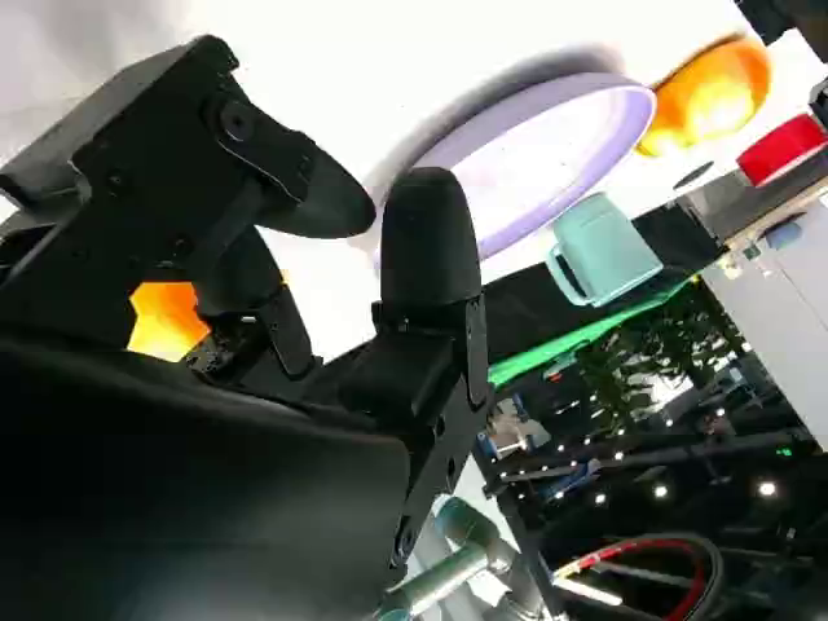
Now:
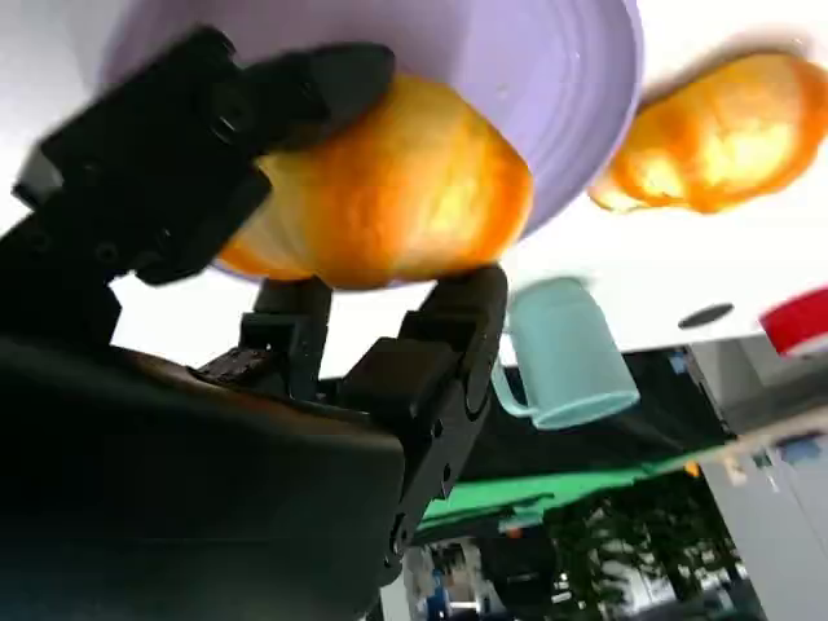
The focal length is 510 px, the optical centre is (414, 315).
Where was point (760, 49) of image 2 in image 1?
[718, 41]
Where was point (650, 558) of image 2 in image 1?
[666, 361]
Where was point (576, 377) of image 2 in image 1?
[618, 269]
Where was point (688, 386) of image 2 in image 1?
[682, 220]
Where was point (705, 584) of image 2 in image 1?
[717, 368]
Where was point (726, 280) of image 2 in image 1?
[707, 150]
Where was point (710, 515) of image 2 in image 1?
[713, 310]
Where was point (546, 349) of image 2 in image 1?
[591, 254]
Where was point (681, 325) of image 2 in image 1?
[675, 187]
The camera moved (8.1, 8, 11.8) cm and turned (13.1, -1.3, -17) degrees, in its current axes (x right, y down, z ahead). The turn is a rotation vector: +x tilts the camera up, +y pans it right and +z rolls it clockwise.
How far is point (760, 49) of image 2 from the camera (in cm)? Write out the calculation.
Match in image 1: (718, 41)
Lens distortion: small
Without the rotation = (718, 41) rotated by (-13.1, 1.3, 17) degrees = (759, 266)
Disparity in y = 266 - 49 = 217 px
Pixels from centre = 266 - 315 = -49 px
Depth = (focal length · move down - pixels from centre · move ahead) / disparity = (510 · 8 - (-49) · 11.8) / 217 = (4080 - (-578.2)) / 217 = 4658.2 / 217 = 21.5 cm
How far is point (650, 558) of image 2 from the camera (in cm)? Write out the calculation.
Match in image 1: (666, 361)
Lens distortion: small
Without the rotation = (666, 361) rotated by (-13.1, 1.3, 17) degrees = (653, 564)
Disparity in y = 564 - 558 = 6 px, too small to triangulate
Depth ≈ 360.7 cm
